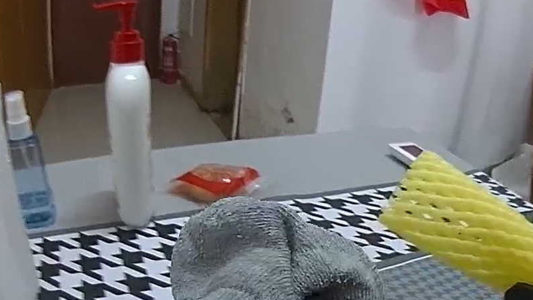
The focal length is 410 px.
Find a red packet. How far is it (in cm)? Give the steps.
Pixel: (213, 181)
Opposite edges: (169, 192), (257, 171)
Span in pixels = √((257 − 169)² + (192 − 171)²) = 90 px
Real span ≈ 9.6 cm
Distance = focal length × real span ÷ span in pixels = 410 × 9.6 ÷ 90 = 43.7 cm
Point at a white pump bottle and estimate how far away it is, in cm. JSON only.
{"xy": [129, 136], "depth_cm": 32.4}
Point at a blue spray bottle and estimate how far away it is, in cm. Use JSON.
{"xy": [27, 170], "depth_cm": 32.9}
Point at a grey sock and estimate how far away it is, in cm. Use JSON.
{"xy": [278, 270], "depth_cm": 10.9}
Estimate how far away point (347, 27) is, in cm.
133.1
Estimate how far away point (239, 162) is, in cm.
50.4
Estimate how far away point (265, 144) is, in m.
0.557
